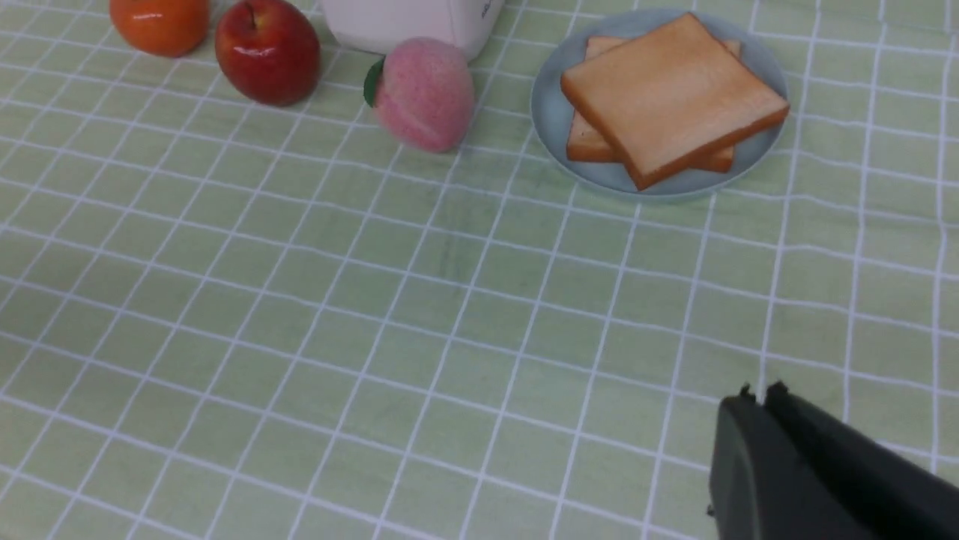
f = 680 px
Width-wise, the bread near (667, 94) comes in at 0.114 metres.
